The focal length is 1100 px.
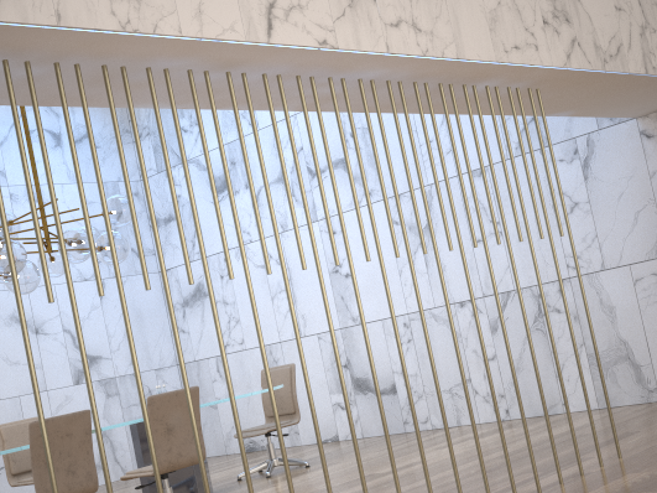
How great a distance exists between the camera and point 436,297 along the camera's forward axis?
11425mm

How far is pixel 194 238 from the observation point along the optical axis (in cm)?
1395

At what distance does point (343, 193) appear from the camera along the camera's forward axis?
12.2 metres

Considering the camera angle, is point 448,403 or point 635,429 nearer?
point 635,429

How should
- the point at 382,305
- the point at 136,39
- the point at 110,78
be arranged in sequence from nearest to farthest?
the point at 136,39, the point at 110,78, the point at 382,305

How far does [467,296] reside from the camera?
11158 mm

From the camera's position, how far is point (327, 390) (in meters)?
12.6

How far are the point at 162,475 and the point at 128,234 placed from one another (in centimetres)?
650

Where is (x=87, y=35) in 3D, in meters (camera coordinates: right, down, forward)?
(-0.97, -0.85, 4.43)

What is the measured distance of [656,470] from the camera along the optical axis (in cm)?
633

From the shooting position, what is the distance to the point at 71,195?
13.8 meters

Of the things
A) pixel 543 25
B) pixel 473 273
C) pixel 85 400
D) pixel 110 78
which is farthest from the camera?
pixel 85 400

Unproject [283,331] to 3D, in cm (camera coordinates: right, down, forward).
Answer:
(-53, 101, 1298)

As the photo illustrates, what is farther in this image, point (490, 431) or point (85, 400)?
point (85, 400)

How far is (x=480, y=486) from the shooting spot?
706 centimetres

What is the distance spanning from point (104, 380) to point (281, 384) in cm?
446

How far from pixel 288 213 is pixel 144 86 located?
24.4 ft

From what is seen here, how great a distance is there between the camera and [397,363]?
11.8 meters

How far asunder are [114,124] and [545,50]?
3222 mm

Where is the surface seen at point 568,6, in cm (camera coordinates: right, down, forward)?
(156, -155, 721)

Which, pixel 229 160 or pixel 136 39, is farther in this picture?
pixel 229 160

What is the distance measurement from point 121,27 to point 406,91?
260 centimetres

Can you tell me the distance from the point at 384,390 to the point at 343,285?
49.6 inches
